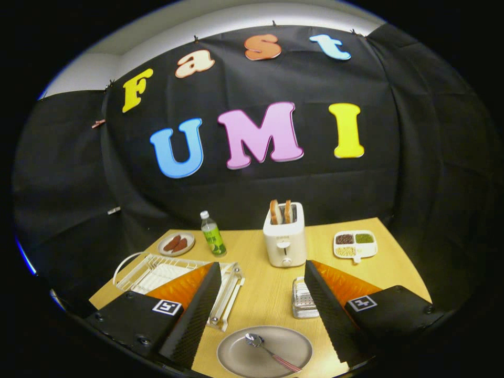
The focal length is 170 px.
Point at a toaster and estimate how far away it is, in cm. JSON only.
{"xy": [283, 235], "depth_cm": 46.8}
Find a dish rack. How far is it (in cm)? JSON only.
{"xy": [157, 269], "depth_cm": 54.0}
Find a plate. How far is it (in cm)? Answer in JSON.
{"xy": [187, 235], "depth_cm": 78.6}
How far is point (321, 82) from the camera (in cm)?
58.9
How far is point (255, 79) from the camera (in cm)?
60.5
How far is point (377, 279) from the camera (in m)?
0.361
